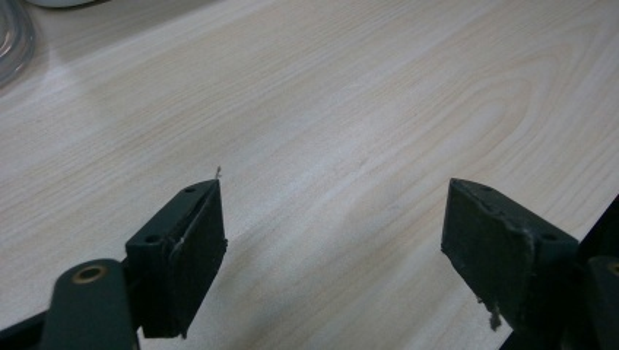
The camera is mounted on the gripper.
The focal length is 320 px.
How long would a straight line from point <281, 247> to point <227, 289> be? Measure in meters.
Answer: 0.024 meters.
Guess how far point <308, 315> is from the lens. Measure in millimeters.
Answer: 110 millimeters.
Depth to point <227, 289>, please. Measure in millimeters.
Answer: 112 millimeters.
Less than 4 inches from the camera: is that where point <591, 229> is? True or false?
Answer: False.
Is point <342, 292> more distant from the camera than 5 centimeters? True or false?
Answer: True.
